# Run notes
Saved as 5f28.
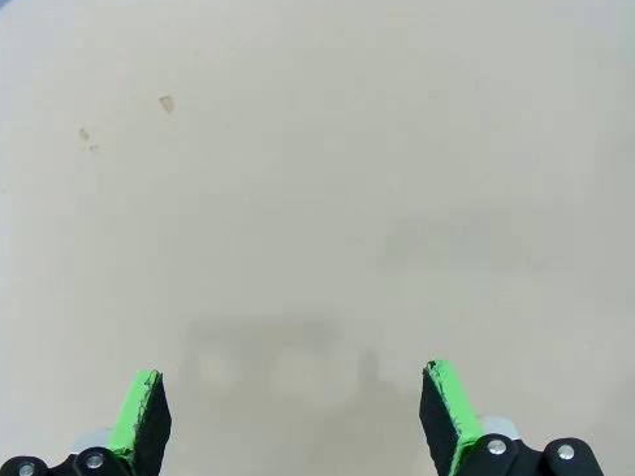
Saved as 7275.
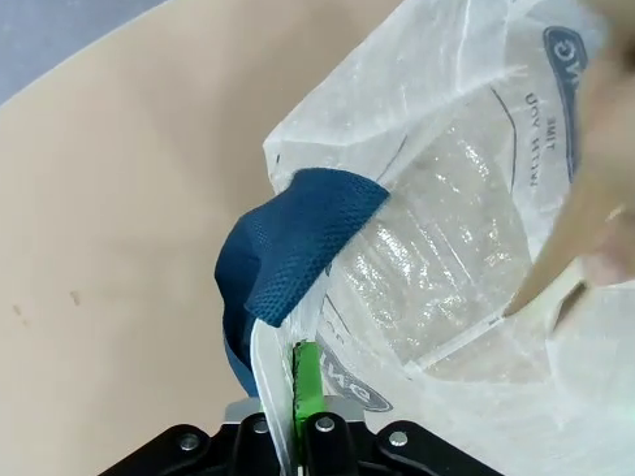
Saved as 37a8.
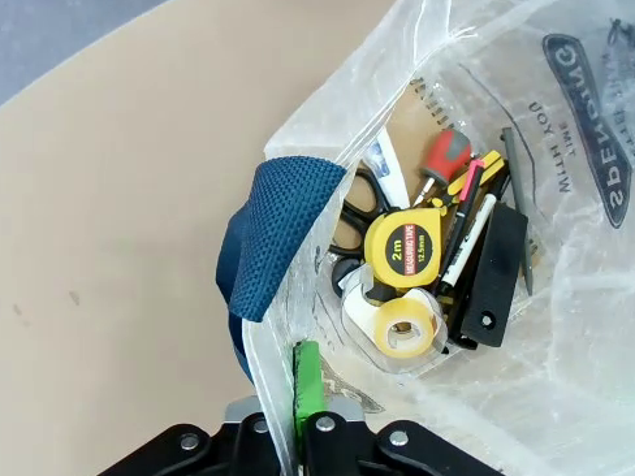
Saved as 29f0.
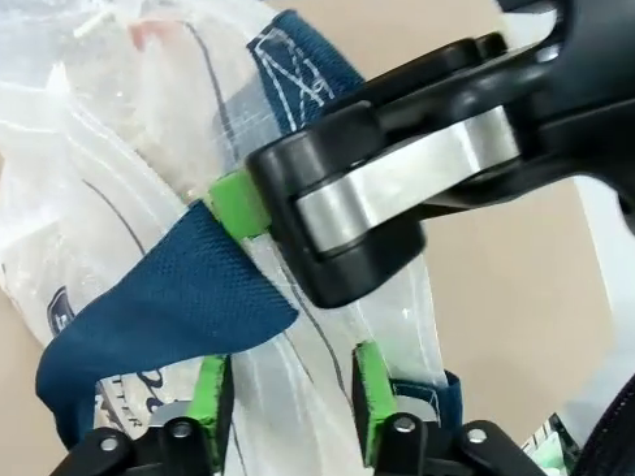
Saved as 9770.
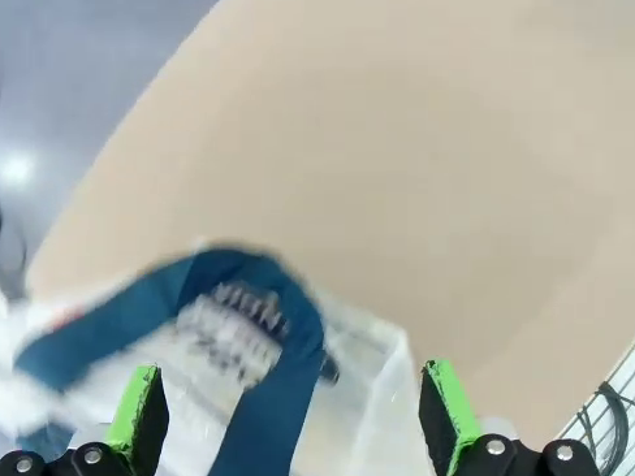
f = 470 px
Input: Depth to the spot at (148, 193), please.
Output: ~0.497 metres
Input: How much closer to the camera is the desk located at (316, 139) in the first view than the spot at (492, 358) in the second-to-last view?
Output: 0.277 metres
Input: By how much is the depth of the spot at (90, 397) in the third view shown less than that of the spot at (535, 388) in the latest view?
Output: 0.081 metres
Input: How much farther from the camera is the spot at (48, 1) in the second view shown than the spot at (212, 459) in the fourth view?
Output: 1.098 metres
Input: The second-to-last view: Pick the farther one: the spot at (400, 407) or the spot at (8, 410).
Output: the spot at (8, 410)
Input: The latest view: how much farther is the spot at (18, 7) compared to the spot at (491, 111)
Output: ~1.011 metres
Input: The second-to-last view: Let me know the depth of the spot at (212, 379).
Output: ~0.133 metres
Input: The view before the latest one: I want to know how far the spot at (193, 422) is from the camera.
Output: ~0.108 metres
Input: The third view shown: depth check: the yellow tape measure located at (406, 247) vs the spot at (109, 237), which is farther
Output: the spot at (109, 237)
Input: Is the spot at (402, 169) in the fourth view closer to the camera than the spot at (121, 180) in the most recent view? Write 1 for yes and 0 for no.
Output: 1
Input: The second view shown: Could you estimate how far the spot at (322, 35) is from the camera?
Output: ~0.409 metres
